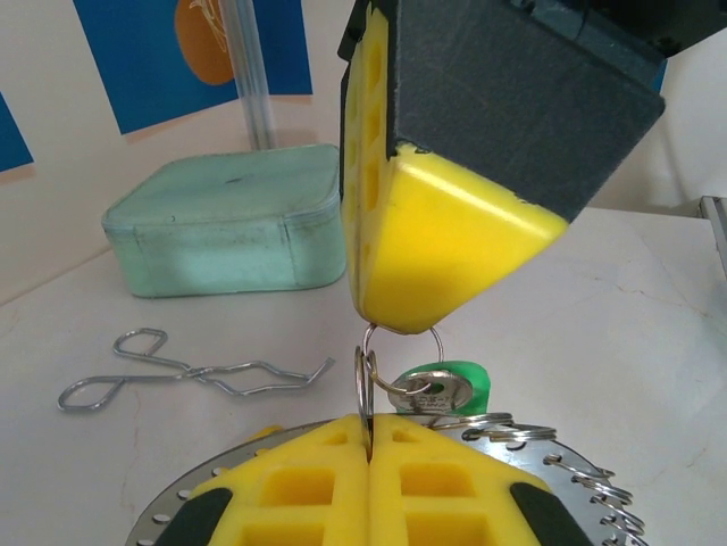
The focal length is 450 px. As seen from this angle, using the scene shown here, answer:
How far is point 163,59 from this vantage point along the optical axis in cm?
67.9

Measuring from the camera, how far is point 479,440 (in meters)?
0.101

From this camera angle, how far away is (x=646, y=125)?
0.264 feet

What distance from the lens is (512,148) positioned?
0.247 ft

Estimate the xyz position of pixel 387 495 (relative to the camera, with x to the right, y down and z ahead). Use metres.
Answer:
(0.003, 0.031, 0.062)

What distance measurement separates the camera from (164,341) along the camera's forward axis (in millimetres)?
420

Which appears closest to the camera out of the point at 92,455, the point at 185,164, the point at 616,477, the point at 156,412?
the point at 616,477

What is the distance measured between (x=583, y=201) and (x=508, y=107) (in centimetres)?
2.1

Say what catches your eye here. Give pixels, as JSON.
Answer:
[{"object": "green key", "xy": [445, 388]}]

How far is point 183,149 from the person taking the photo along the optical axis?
0.739 meters

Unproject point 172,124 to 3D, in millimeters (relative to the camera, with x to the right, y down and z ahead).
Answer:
(-308, -236, 711)

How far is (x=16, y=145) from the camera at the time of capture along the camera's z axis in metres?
0.527

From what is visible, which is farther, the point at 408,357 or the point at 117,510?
the point at 408,357

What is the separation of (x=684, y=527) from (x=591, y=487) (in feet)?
0.660

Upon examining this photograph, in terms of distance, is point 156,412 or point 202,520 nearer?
point 202,520

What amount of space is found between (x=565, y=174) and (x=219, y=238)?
0.414m

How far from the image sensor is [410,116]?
0.236ft

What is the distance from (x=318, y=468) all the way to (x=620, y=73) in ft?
0.281
